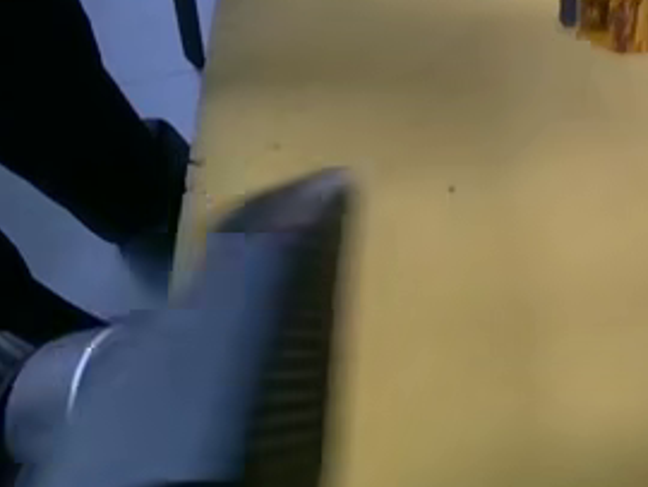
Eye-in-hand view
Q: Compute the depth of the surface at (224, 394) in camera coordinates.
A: Approx. 6.6 cm.
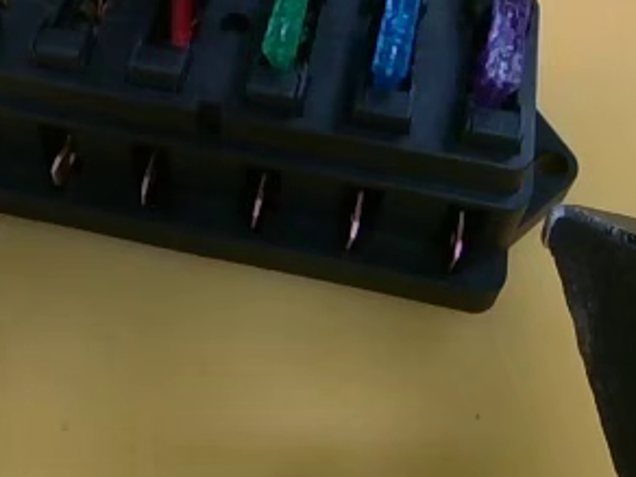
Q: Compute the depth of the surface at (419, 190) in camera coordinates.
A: Approx. 12.8 cm.
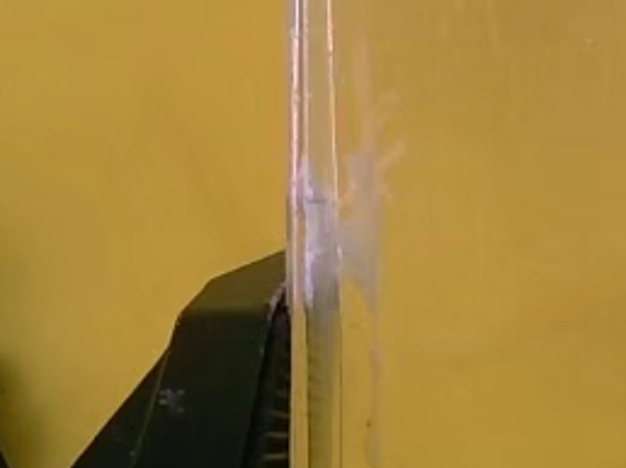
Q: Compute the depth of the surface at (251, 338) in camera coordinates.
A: Approx. 7.4 cm.
